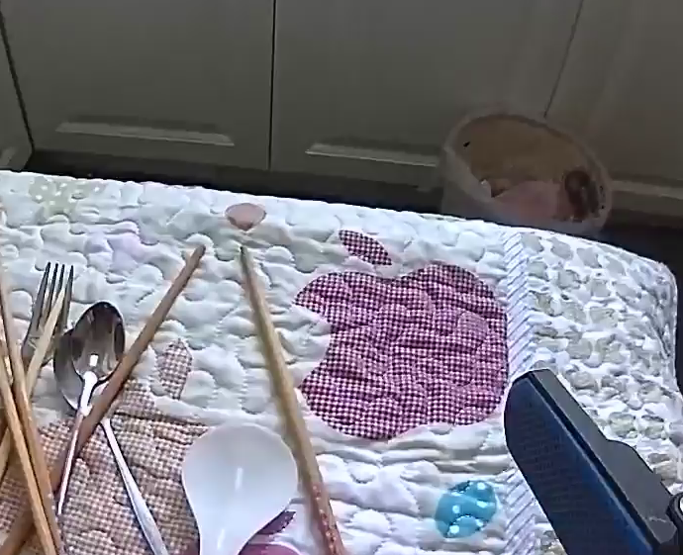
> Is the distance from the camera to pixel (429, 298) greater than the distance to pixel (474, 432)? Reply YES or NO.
YES
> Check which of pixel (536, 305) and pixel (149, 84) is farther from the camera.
My answer is pixel (149, 84).
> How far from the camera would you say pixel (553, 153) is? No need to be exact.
95 centimeters, roughly.
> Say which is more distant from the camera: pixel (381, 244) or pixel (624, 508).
Pixel (381, 244) is deeper.
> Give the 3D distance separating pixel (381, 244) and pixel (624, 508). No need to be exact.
Somewhere around 31 centimeters.
